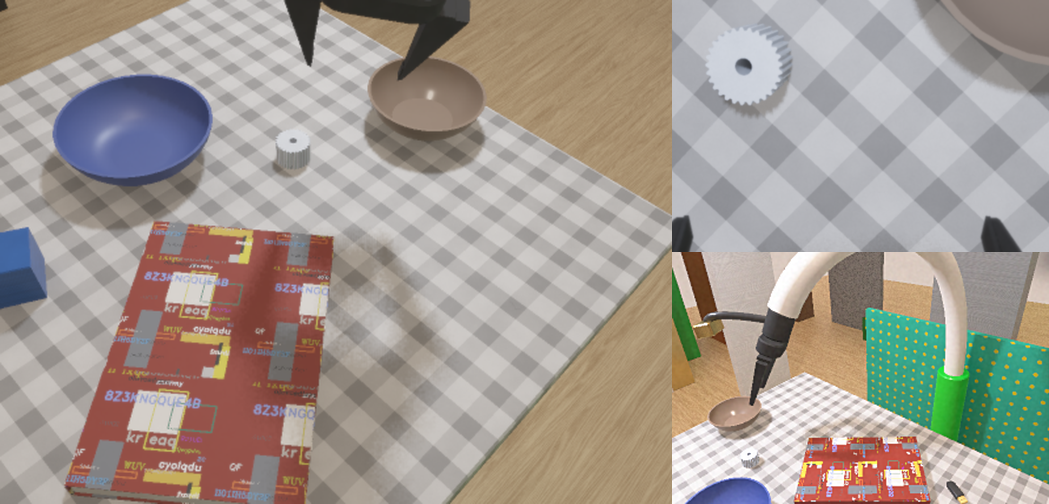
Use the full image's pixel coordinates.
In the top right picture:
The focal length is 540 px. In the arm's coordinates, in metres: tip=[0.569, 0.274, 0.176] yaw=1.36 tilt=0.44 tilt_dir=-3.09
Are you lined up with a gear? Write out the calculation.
Gear: at (737, 68)
Where the gripper would land: (871, 109)
Gap right in the image ≈ -0.058 m
Gap up in the image ≈ 0.020 m
Image right, in the arm's axes = (cos(yaw), sin(yaw)) = (cos(1.36), sin(1.36)) = (0.209, 0.978)
Image up, in the arm's axes = (-sin(yaw), cos(yaw)) = (-0.978, 0.209)
Move = gap right * image right + gap up * image up = -0.058 * (0.209, 0.978) + 0.020 * (-0.978, 0.209) = (-0.032, -0.053) m
Target = tip + move = (0.569, 0.274) + (-0.032, -0.053) = (0.537, 0.221) m
Distance to move = sqrt((-0.032)^2 + (-0.053)^2) = 0.062 m
Lined up (within 0.02 m)? 0.062 >= 0.02, so no
